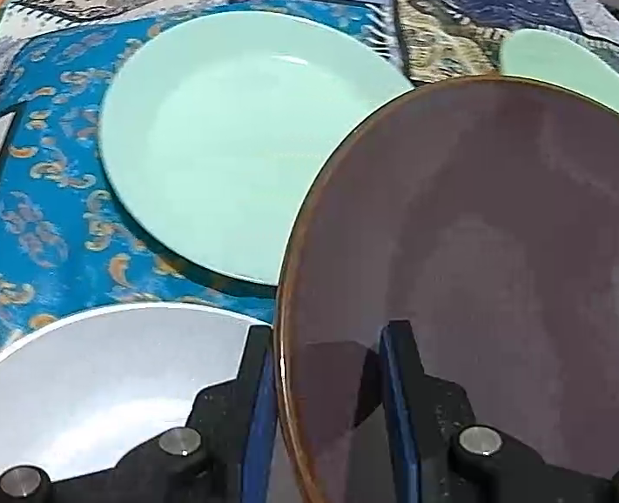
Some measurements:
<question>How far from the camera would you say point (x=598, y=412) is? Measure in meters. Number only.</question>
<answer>0.134</answer>
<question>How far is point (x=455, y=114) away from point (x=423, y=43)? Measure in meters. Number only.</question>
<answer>0.201</answer>
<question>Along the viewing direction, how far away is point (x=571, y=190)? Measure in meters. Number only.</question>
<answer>0.168</answer>
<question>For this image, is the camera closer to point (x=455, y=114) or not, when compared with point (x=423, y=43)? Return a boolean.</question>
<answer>True</answer>
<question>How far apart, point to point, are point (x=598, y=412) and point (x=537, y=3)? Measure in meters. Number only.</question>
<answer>0.530</answer>
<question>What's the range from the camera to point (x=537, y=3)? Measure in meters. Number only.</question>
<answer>0.515</answer>
